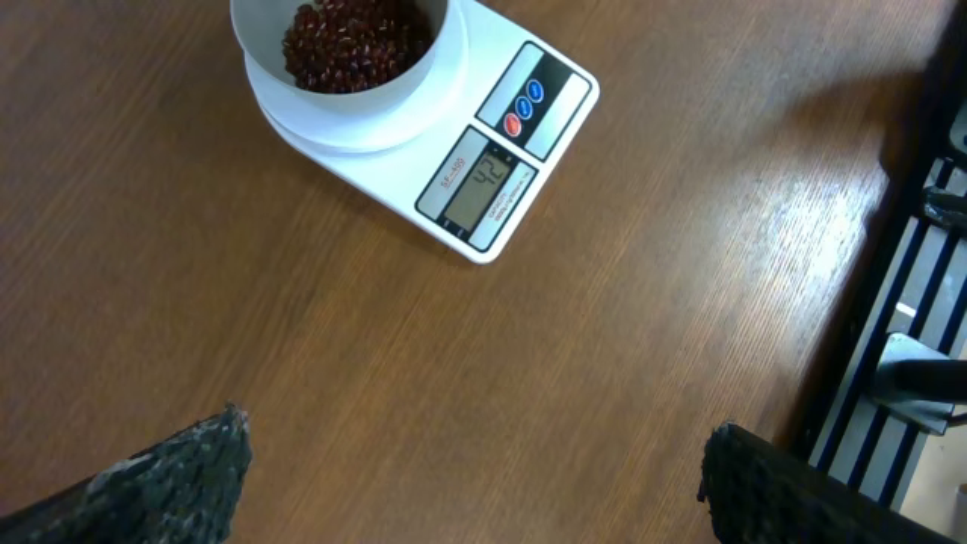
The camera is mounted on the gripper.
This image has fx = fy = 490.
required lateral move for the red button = Right
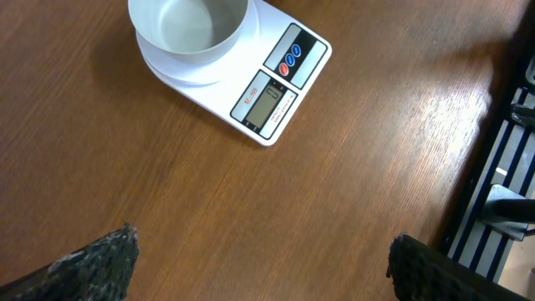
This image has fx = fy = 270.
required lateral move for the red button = Right
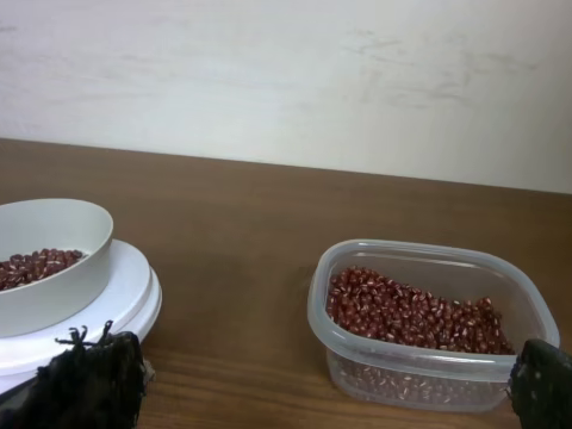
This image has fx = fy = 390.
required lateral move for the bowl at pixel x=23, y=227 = Left
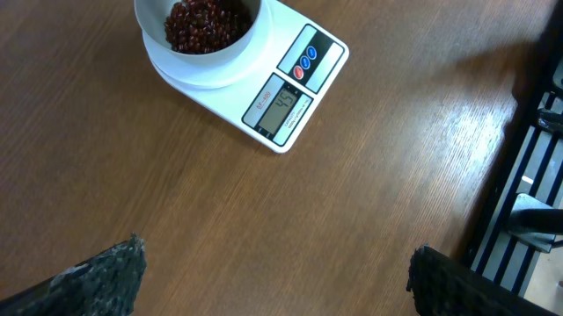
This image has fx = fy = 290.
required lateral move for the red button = Right
